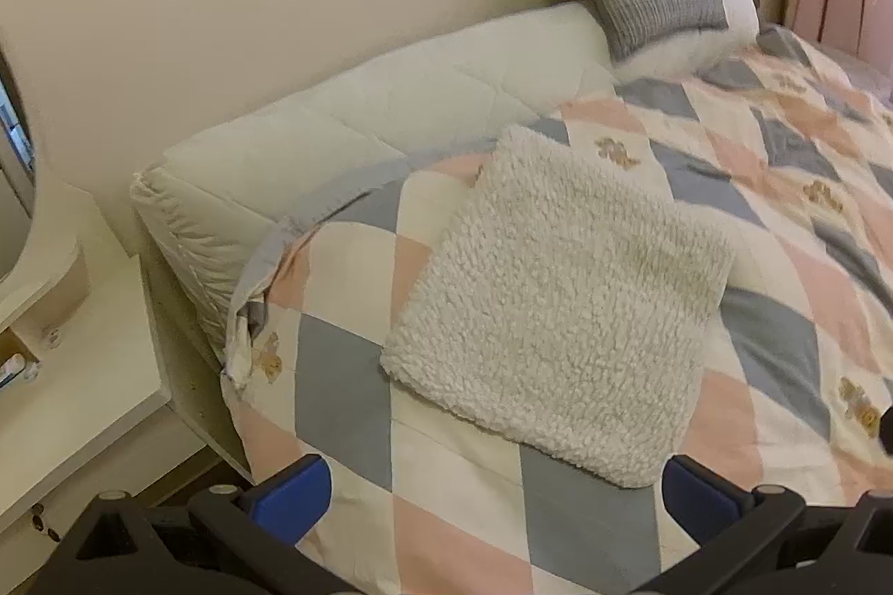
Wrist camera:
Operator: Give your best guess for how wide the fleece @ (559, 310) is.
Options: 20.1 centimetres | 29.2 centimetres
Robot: 29.2 centimetres
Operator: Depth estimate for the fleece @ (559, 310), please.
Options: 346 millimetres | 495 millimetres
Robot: 495 millimetres
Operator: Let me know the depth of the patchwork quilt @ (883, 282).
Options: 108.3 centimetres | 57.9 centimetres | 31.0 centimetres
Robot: 57.9 centimetres
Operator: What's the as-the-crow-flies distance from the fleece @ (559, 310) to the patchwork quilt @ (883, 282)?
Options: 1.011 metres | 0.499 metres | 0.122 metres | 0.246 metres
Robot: 0.499 metres
